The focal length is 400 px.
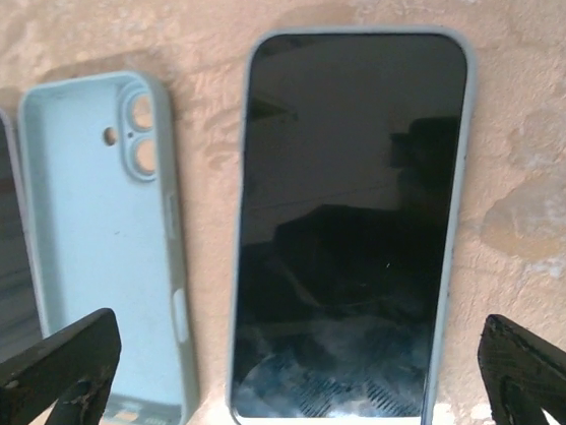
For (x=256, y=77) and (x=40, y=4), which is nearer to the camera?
(x=256, y=77)

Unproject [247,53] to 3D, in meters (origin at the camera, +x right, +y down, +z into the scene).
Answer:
(-0.013, -0.058, 0.145)

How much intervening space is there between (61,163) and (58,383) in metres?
0.132

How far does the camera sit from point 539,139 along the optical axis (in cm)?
11.7

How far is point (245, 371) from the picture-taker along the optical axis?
15.4 cm

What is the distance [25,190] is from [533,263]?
0.207m

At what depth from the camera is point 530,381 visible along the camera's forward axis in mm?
73

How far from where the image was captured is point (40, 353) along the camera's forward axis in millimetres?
74

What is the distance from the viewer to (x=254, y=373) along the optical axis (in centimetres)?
15.2

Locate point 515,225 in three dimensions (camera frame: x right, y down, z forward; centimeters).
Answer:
(7.3, 0.4, 12.2)

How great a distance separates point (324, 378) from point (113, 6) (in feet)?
0.548

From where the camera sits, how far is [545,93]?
0.375 feet

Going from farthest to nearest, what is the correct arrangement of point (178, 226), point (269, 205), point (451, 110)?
point (178, 226) → point (269, 205) → point (451, 110)

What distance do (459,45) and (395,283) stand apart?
0.247 ft

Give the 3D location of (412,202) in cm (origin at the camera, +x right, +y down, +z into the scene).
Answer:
(4.0, -0.3, 12.3)

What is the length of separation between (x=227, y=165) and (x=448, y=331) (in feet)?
0.326

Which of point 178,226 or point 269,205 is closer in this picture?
point 269,205

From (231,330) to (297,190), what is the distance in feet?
0.197

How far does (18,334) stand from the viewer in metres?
0.202

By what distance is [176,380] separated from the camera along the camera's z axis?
17.7 centimetres

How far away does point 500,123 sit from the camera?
119mm

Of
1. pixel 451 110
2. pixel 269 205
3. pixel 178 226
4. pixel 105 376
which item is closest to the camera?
pixel 105 376
